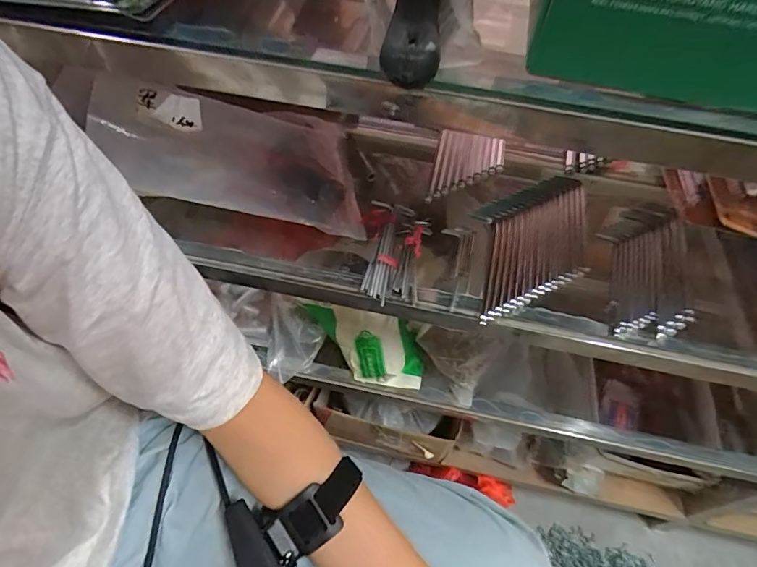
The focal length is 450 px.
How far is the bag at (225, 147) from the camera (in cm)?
40.1
